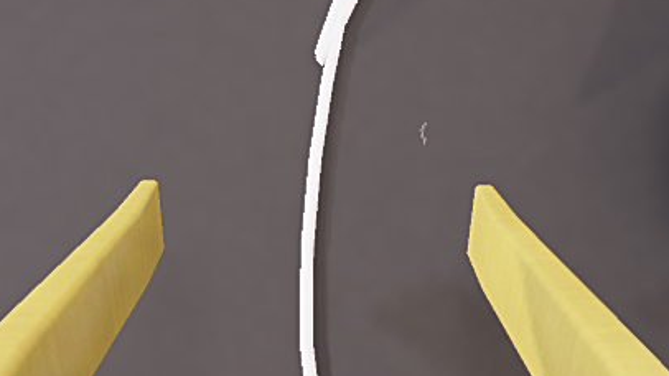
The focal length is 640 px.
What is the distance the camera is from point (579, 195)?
0.705 ft

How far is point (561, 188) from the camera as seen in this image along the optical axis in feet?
0.707

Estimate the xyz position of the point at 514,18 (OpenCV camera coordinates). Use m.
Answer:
(0.064, -0.060, 0.228)

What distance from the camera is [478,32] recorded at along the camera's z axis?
0.228 metres

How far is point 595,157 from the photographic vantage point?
0.217 m

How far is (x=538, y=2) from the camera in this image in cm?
22.9

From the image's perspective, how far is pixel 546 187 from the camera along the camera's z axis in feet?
0.708

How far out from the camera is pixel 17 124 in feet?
0.759

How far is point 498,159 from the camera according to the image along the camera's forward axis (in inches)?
8.61

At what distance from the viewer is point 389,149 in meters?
0.222

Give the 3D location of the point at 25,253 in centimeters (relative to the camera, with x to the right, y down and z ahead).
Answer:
(-10.9, 2.3, 22.2)
